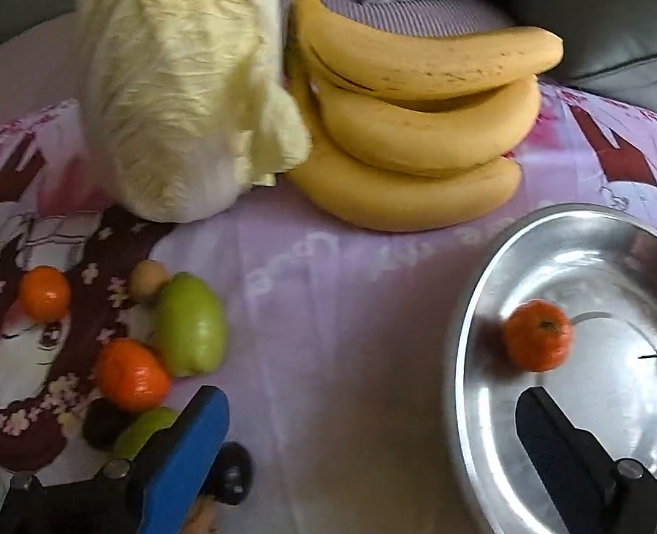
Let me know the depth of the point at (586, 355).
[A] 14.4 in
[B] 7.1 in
B

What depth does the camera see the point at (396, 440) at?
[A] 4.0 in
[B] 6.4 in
B

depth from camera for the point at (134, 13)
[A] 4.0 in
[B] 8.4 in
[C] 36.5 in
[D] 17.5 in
A

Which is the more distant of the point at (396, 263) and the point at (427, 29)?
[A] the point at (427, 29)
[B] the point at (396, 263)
A

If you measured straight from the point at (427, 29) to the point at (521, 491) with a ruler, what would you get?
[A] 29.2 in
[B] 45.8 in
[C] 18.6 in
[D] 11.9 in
C

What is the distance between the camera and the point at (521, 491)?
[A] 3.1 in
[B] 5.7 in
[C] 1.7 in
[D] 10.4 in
B

